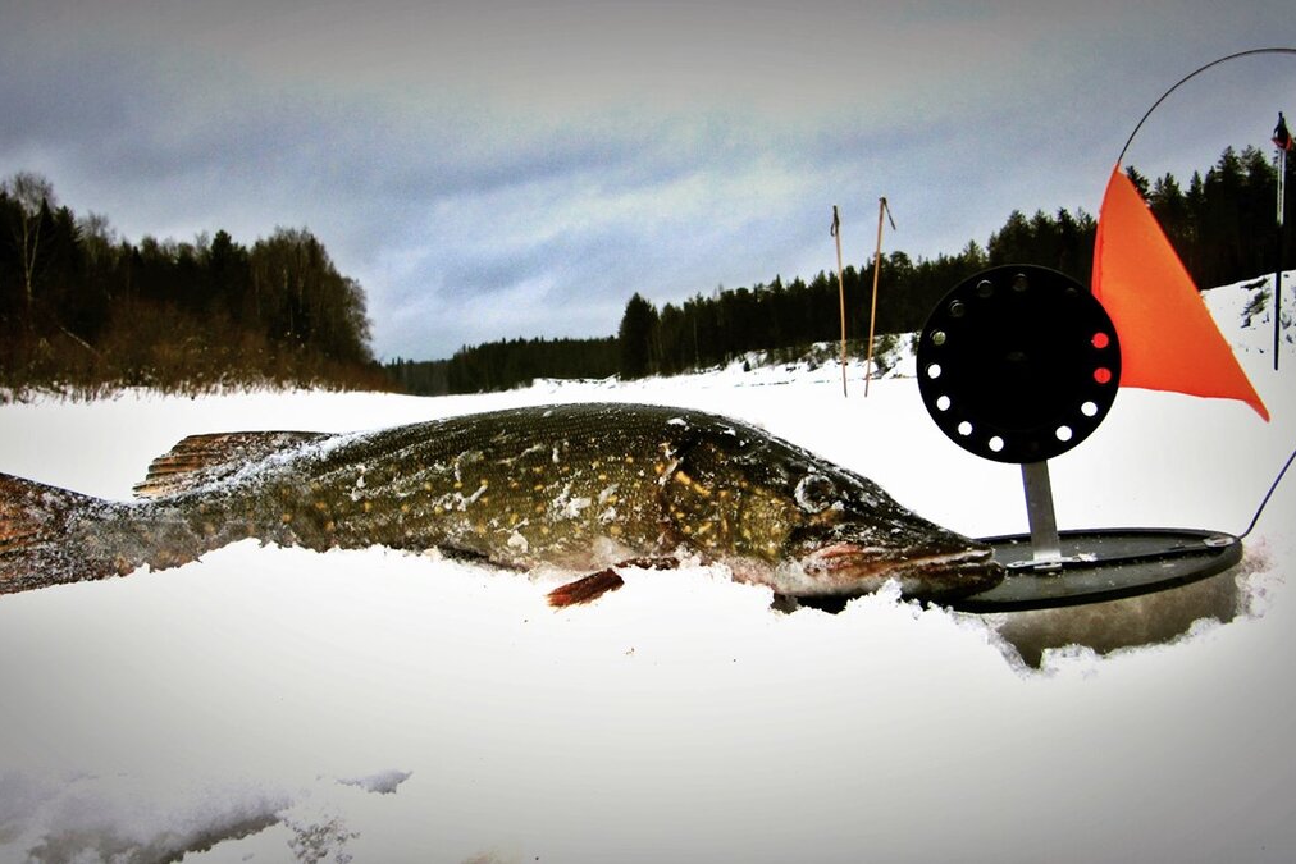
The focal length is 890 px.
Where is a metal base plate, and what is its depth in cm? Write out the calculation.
Pixel: (1101, 566)
Edges: (954, 603), (1242, 548)
Span in pixels = sqrt((1242 - 954)^2 + (603 - 548)^2) = 293 px
Real span: about 16.7 cm
Distance from the camera = focal length * real span / span in pixels = 890 * 16.7 / 293 = 50.7 cm
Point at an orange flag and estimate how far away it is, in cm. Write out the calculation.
Pixel: (1158, 305)
Edges: (1105, 184), (1263, 419)
Span in pixels = sqrt((1263 - 1105)^2 + (419 - 184)^2) = 283 px
Real span: about 17.1 cm
Distance from the camera = focal length * real span / span in pixels = 890 * 17.1 / 283 = 53.8 cm
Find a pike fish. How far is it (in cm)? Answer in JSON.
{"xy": [468, 504], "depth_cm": 59.1}
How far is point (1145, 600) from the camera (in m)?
0.47
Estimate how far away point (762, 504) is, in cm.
52.9
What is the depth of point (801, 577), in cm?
50.6
